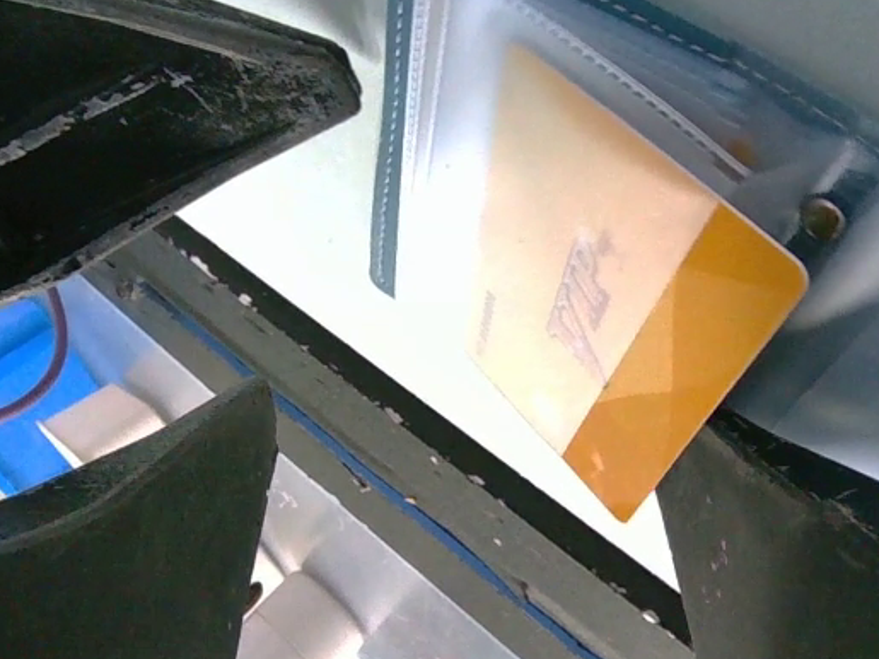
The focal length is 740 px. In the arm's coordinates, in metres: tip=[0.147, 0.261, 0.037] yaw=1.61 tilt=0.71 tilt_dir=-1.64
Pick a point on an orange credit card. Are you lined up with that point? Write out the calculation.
Orange credit card: at (640, 289)
Going straight down, the gripper lands at: (482, 369)
Gap right in the picture ~ 0.030 m
Gap up in the picture ~ 0.043 m
Picture right, in the arm's axes = (cos(yaw), sin(yaw)) = (cos(1.61), sin(1.61)) = (-0.039, 0.999)
Picture up, in the arm's axes = (-sin(yaw), cos(yaw)) = (-0.999, -0.039)
Move = gap right * picture right + gap up * picture up = 0.030 * (-0.039, 0.999) + 0.043 * (-0.999, -0.039) = (-0.044, 0.028) m
Target = tip + move = (0.147, 0.261) + (-0.044, 0.028) = (0.103, 0.289) m
Distance to move = sqrt((-0.044)**2 + 0.028**2) = 0.052 m
Lined up (within 0.02 m)? 0.052 >= 0.02, so no
